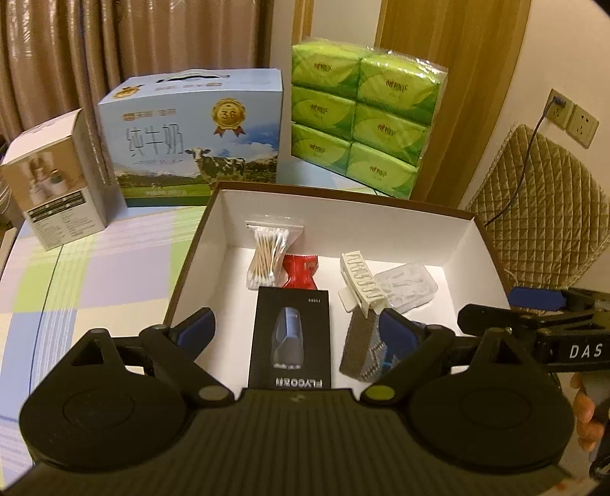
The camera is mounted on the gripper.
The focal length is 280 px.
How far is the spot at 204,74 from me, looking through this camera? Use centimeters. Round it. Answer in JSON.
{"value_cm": 35}
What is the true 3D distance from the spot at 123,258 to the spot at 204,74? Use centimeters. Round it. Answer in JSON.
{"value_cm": 30}
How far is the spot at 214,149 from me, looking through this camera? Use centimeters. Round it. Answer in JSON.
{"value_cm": 38}
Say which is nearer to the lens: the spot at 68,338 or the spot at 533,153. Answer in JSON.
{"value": "spot at 68,338"}
